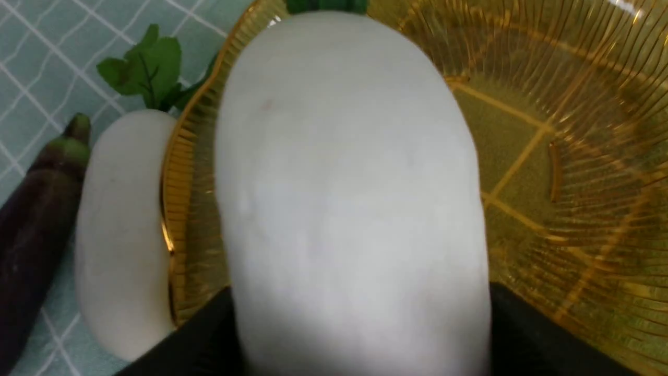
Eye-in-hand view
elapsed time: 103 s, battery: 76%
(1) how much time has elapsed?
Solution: 103 s
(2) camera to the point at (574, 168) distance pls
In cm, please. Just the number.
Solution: 19.7
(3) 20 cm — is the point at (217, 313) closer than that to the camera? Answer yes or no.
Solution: yes
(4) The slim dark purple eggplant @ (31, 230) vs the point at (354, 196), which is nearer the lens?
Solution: point at (354, 196)
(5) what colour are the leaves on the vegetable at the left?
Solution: green
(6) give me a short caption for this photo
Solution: a white radish-like vegetable held up close over a shiny golden dish.
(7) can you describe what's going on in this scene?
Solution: a big white radish-like vegetable with a green top fills the middle of the view, apparently held by the dark gripper at the bottom edge, over a ribbed see-through golden dish. to the left, another white vegetable with green leaves and a dark purple one lie on a patterned cloth or surface.
